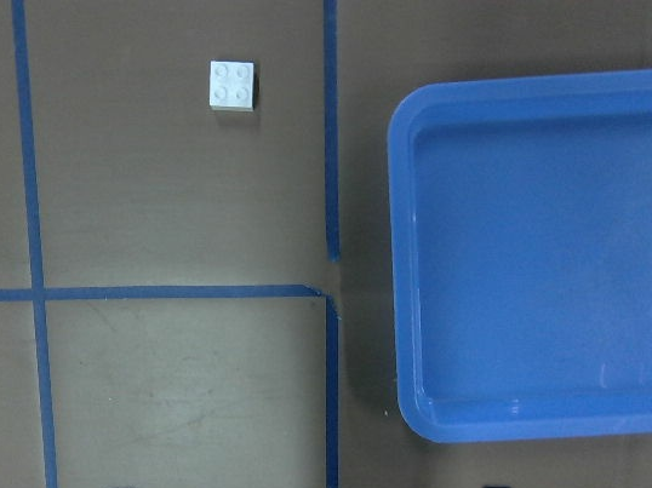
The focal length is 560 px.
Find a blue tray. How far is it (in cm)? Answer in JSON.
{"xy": [521, 176], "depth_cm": 42.1}
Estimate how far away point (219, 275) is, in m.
0.44
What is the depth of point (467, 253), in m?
0.43
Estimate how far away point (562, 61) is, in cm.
41.2
